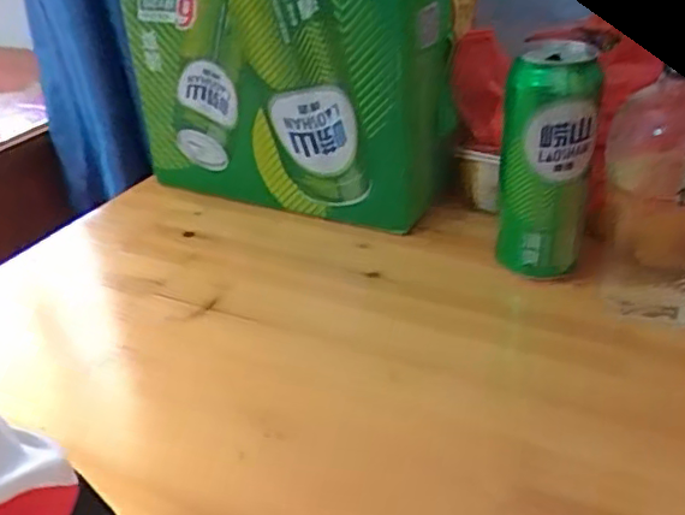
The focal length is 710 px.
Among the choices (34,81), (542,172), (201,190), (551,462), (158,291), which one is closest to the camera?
(551,462)

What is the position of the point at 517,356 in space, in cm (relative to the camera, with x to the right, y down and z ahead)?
(11.5, 6.5, 46.7)

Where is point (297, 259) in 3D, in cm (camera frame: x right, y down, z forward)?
(-3.8, 0.2, 59.7)

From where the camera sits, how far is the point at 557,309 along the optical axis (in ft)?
1.65

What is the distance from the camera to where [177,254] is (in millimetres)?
608

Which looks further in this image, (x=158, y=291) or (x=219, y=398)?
(x=158, y=291)

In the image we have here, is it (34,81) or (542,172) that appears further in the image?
(34,81)

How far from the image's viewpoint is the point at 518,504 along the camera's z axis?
1.189 ft

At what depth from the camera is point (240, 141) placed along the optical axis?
2.167 feet

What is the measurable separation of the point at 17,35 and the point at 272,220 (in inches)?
29.68

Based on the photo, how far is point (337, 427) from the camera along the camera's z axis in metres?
0.42

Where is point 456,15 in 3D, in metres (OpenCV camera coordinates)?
(0.101, -0.216, 0.635)

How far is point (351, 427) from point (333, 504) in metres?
0.06

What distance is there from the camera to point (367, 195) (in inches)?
24.32

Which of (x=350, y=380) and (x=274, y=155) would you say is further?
(x=274, y=155)

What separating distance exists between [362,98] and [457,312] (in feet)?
0.67

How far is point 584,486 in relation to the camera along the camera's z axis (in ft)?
1.22

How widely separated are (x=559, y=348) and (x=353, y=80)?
29.4 centimetres

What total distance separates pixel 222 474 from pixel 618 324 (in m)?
0.28

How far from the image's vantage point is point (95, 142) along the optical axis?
891mm

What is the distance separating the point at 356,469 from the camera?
1.268ft

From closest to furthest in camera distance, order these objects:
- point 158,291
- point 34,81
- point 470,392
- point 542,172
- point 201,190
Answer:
point 470,392, point 542,172, point 158,291, point 201,190, point 34,81

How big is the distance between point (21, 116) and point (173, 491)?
28.33 inches
